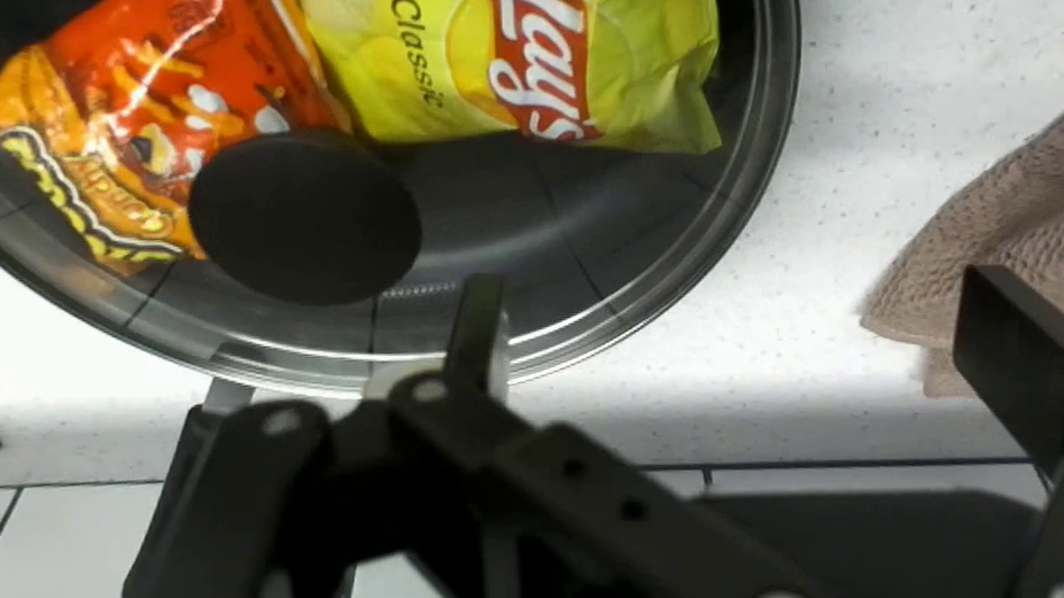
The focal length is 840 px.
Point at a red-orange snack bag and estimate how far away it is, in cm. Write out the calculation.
Location: (155, 91)
Endpoints: (47, 196), (305, 28)
Size in pixels = √((305 - 47)² + (196 - 28)²) = 308 px
Actual size ≈ 9.5 cm
Distance = focal length × actual size / size in pixels = 840 × 9.5 / 308 = 25.9 cm
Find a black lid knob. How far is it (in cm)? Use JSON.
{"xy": [303, 219], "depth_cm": 21.2}
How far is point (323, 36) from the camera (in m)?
0.270
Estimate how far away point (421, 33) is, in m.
0.246
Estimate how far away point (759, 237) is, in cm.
38.5
